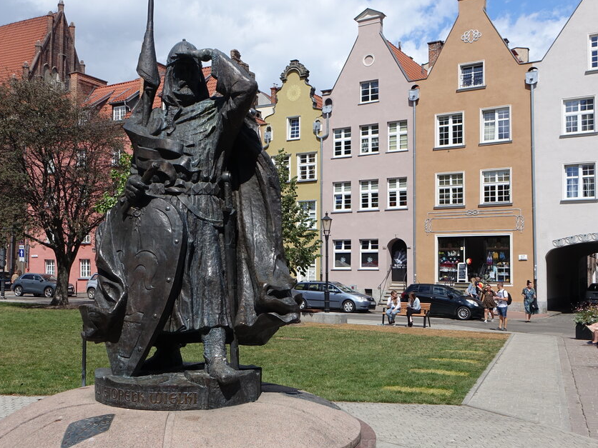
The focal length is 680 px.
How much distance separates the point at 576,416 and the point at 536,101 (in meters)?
28.1

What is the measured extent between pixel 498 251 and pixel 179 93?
105ft

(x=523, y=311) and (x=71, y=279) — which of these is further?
(x=71, y=279)

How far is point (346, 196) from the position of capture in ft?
133

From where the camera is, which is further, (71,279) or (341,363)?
(71,279)

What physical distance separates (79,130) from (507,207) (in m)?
21.3

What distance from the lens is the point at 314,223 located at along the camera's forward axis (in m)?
39.0

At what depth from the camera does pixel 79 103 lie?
31502 mm

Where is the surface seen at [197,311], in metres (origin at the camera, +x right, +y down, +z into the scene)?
(-0.78, 0.67, 5.15)

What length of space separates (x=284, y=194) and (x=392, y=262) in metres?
9.69

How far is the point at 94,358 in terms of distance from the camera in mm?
13664

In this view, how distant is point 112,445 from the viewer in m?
4.11

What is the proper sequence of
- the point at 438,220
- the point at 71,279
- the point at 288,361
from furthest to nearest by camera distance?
the point at 71,279 → the point at 438,220 → the point at 288,361

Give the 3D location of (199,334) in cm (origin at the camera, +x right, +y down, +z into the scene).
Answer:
(-78, 87, 524)

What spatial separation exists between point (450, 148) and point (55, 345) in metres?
26.0

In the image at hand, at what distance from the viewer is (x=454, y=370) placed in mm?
13351

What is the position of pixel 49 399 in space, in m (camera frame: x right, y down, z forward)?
(-2.01, 1.42, 5.31)

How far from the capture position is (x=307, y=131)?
4208 centimetres

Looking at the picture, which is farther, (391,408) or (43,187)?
(43,187)

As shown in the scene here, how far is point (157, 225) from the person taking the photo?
5.04m

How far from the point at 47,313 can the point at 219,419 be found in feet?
76.9

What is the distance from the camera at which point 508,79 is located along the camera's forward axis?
3557cm

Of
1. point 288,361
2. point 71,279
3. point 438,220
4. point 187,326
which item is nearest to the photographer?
point 187,326
